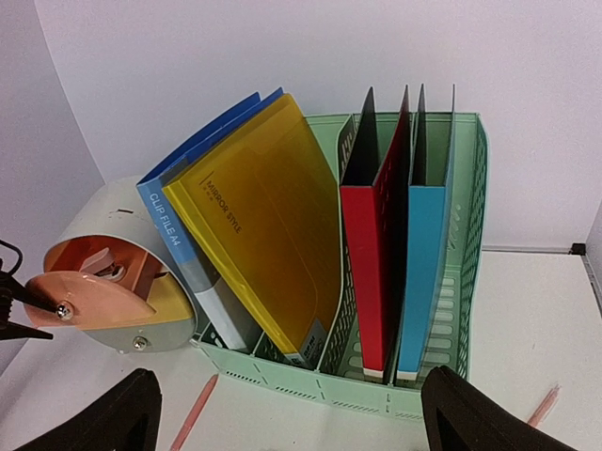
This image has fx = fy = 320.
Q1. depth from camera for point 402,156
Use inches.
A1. approximately 9.4 in

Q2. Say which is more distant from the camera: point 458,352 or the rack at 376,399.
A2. point 458,352

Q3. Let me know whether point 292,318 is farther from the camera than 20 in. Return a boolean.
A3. false

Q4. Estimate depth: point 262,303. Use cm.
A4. approximately 29.9 cm

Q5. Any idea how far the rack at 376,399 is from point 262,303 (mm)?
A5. approximately 169 mm

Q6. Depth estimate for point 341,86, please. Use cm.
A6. approximately 46.6 cm

